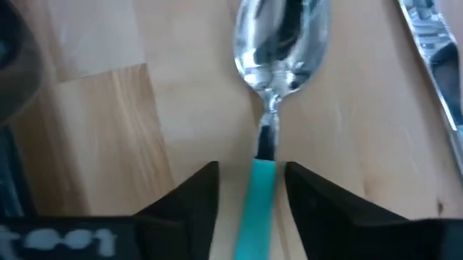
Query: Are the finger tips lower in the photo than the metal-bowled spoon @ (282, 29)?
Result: yes
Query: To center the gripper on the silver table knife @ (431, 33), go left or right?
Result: right
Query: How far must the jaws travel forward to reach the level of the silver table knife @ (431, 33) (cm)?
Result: about 1.1 centimetres
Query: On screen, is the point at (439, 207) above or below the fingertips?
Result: below
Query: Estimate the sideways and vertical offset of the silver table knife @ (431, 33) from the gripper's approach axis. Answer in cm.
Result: right 7.4 centimetres, up 6.1 centimetres
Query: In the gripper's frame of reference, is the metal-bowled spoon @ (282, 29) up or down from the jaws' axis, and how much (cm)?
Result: up 6.2 centimetres
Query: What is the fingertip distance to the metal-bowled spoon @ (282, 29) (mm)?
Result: about 63 millimetres
